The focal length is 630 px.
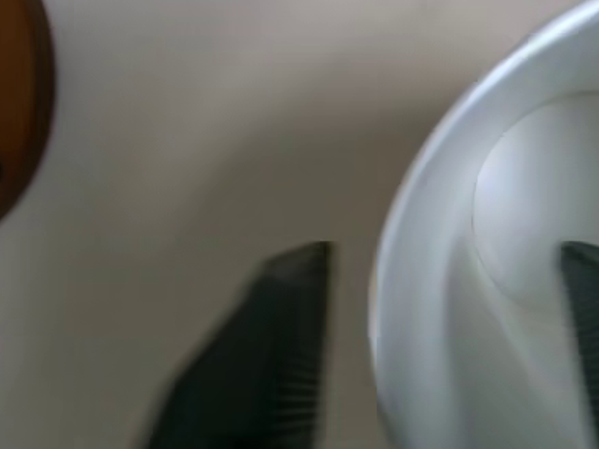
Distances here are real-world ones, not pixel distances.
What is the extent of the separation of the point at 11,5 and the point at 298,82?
76 millimetres

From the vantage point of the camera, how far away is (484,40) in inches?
5.72

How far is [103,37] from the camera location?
17.1cm

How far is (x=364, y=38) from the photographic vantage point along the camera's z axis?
153 millimetres

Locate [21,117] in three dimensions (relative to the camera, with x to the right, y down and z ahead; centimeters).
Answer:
(-7.2, -2.8, 17.0)

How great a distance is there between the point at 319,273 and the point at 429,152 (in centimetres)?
2.6

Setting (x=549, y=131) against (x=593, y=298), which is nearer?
(x=593, y=298)

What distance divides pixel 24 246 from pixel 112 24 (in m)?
0.07

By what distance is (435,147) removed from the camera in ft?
0.26

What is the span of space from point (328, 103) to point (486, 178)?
44 millimetres

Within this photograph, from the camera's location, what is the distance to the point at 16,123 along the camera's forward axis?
0.560 feet

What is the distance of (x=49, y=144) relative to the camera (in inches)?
7.00

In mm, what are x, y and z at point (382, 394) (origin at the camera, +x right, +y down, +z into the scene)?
(10, 21, 76)

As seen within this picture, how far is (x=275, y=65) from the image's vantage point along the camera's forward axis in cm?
16.0

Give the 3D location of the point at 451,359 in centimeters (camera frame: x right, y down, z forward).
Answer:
(2.6, 2.3, 10.4)

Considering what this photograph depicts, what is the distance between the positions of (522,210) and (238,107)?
0.249ft

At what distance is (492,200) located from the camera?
14.2 centimetres

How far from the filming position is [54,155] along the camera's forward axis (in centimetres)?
17.8

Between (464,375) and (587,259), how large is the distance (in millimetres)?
29
